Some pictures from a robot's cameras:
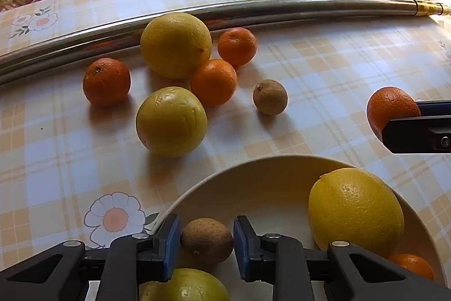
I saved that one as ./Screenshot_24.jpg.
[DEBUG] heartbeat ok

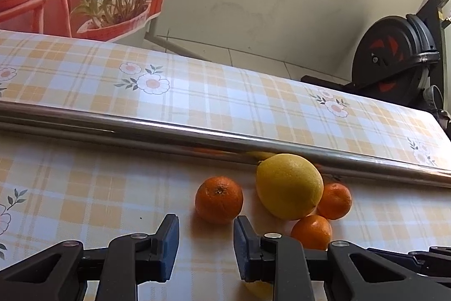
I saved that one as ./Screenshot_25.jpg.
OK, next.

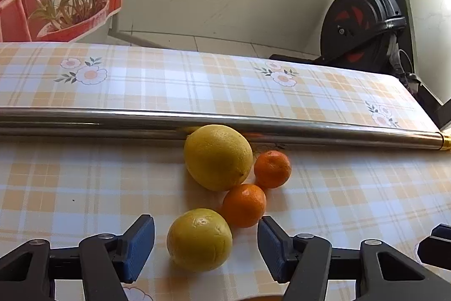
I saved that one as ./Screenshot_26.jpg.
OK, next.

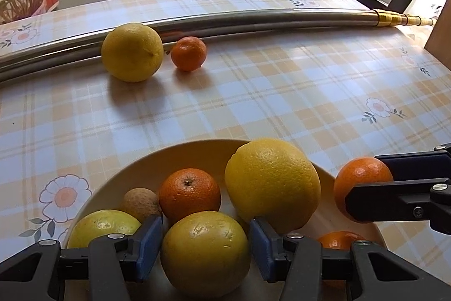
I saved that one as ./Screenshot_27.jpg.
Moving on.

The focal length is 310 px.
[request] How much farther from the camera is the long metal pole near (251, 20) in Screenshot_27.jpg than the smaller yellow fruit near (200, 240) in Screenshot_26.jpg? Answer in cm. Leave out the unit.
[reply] 14.9
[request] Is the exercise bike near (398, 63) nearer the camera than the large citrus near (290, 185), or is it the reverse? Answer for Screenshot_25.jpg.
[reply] large citrus
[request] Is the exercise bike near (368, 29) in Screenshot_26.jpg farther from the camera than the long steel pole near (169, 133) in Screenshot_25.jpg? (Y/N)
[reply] Y
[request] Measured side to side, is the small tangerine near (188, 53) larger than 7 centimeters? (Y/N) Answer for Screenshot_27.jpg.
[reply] N
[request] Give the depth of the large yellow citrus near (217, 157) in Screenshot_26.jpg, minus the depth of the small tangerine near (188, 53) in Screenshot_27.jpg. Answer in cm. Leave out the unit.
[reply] -4.0
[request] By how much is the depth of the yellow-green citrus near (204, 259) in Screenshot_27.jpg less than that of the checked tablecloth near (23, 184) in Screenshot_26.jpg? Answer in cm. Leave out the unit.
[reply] 9.9
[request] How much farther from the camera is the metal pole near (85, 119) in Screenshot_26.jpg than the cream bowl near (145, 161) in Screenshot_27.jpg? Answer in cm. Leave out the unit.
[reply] 7.4
